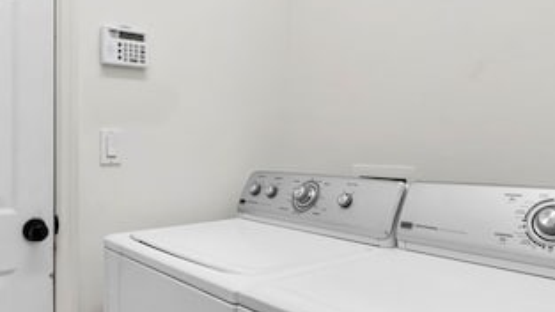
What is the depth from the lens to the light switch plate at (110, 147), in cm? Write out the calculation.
Edges: (111, 129), (111, 166)
True size across the view ≈ 12.4 cm
Apparent size = 166 − 129 = 37 px
Focal length ≈ 480 px
Distance = focal length × true size / apparent size = 480 × 12.4 / 37 = 160.9 cm
